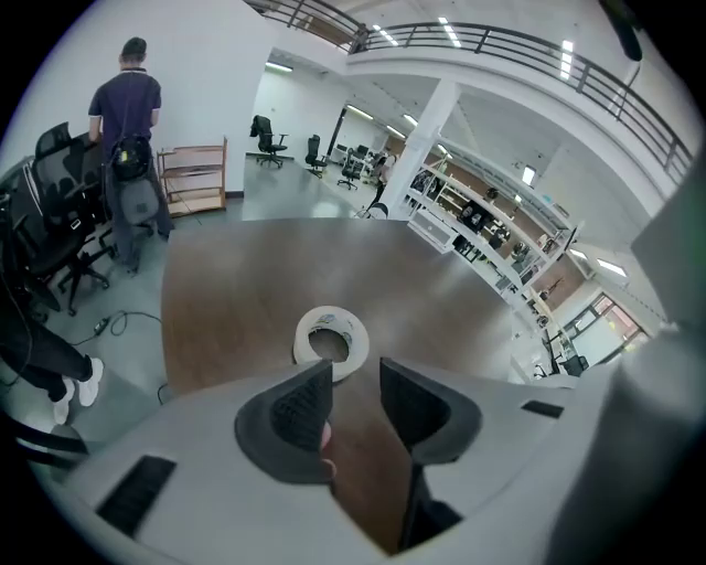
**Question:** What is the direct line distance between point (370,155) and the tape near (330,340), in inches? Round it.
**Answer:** approximately 282 inches

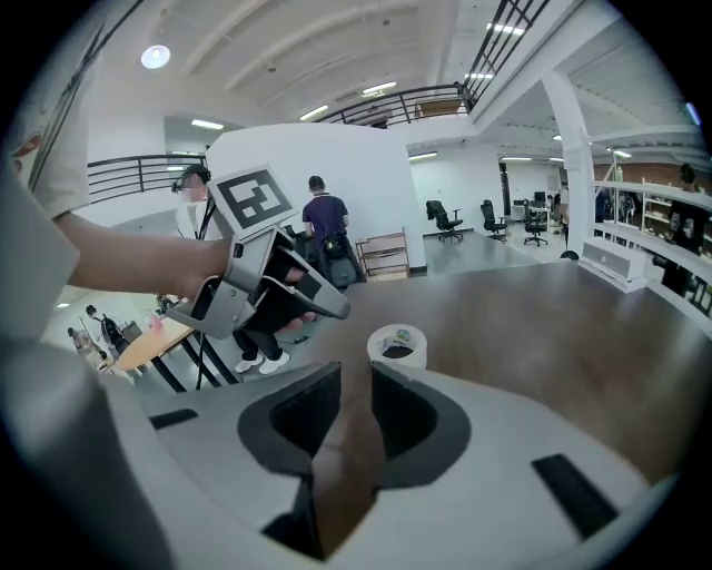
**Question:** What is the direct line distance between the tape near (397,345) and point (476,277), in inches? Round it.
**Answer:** approximately 17 inches

